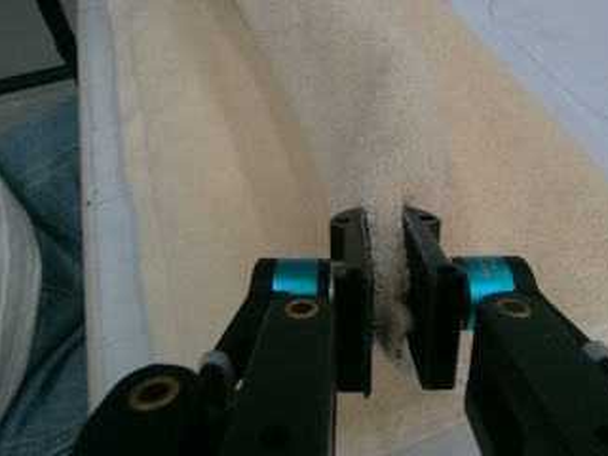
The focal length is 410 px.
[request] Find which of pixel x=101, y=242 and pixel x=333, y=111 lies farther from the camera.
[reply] pixel x=101, y=242
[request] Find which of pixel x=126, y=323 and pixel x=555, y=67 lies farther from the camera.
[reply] pixel x=555, y=67
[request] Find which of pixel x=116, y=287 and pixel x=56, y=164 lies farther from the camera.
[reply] pixel x=56, y=164
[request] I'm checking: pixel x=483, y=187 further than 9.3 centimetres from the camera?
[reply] yes
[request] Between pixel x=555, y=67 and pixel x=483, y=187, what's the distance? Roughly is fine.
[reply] about 11 centimetres
